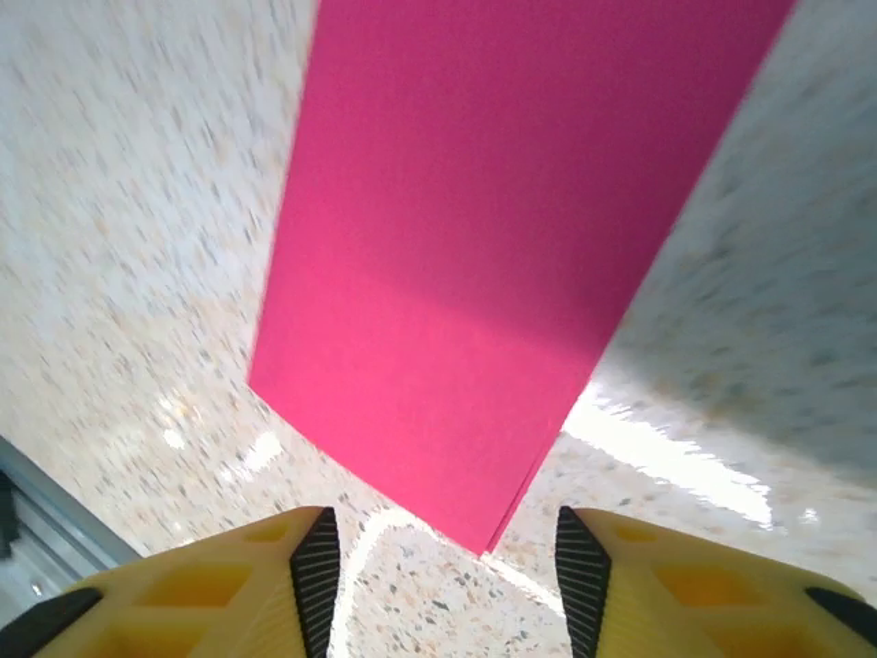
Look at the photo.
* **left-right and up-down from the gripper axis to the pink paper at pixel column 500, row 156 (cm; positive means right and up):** [+1.1, +5.5]
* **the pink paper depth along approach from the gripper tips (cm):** 5.4
